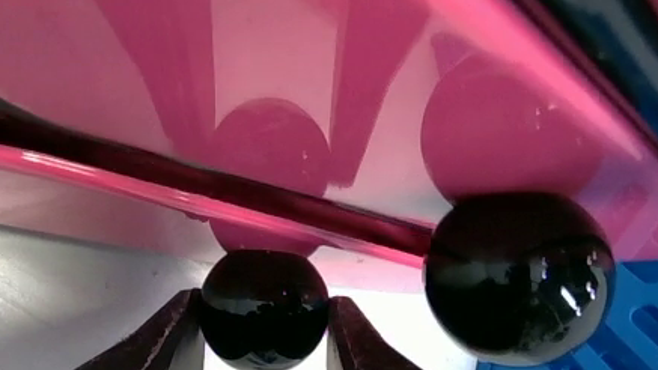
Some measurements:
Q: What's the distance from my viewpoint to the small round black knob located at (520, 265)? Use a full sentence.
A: From the viewpoint of this photo, the small round black knob located at (520, 265) is 3.8 inches away.
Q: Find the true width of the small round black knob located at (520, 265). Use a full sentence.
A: Width-wise, the small round black knob located at (520, 265) comes in at 1.2 inches.
